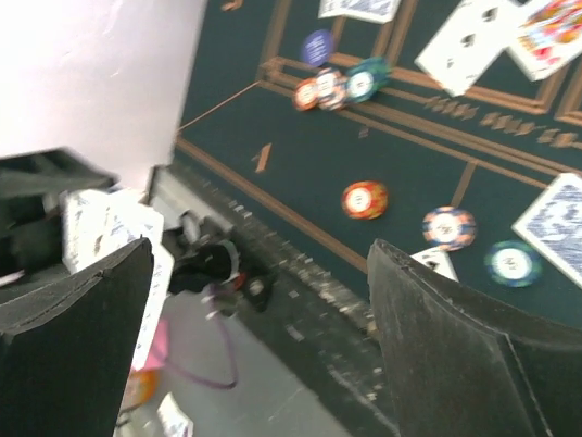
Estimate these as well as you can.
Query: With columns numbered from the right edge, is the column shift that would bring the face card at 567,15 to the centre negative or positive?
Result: positive
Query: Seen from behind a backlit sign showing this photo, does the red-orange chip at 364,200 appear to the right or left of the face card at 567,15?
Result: right
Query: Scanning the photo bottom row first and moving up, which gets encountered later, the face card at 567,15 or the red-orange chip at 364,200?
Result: the face card
